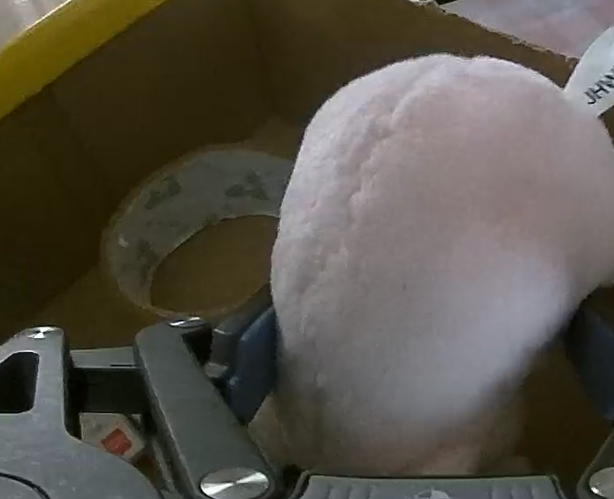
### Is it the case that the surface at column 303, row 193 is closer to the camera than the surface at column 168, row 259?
yes

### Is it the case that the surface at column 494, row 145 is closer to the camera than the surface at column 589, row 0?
yes

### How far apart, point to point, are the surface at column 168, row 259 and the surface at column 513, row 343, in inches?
distance from the surface at column 168, row 259 to the surface at column 513, row 343 is roughly 8.1 in

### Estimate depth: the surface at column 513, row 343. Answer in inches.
The surface at column 513, row 343 is at a depth of 4.2 in.

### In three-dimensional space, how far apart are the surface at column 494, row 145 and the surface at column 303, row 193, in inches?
The Euclidean distance from the surface at column 494, row 145 to the surface at column 303, row 193 measures 1.4 in.

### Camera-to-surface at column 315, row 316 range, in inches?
In camera coordinates, the surface at column 315, row 316 has a depth of 4.4 in.

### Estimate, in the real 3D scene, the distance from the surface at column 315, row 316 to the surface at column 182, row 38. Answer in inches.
In the real scene, the surface at column 315, row 316 and the surface at column 182, row 38 are separated by 7.4 in, point to point.

